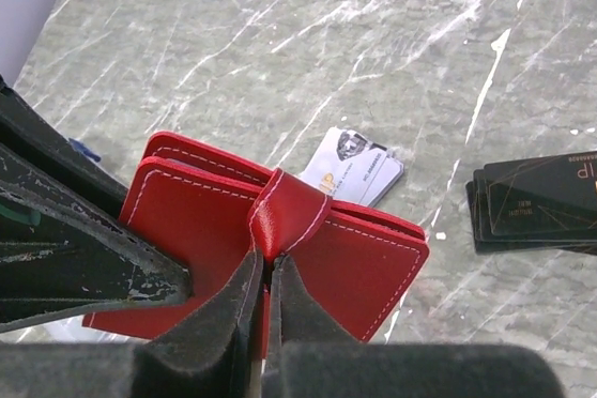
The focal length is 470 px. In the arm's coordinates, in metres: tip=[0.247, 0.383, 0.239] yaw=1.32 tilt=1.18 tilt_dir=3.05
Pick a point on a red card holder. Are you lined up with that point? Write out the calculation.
Red card holder: pixel (211, 207)
Spot straight below the gripper: (388, 306)
Error right in the picture ~ -0.010 m
Error up in the picture ~ 0.015 m
Picture right, in the arm's axes = (cos(yaw), sin(yaw)) = (cos(1.32), sin(1.32)) = (0.248, 0.969)
Picture up, in the arm's axes = (-sin(yaw), cos(yaw)) = (-0.969, 0.248)
Move = error right * picture right + error up * picture up = -0.010 * (0.248, 0.969) + 0.015 * (-0.969, 0.248) = (-0.017, -0.006) m
Goal = tip + move = (0.247, 0.383) + (-0.017, -0.006) = (0.230, 0.377) m
Length of the move = sqrt((-0.017)**2 + (-0.006)**2) = 0.018 m
Lined up (within 0.02 m)? 0.018 < 0.02, so yes
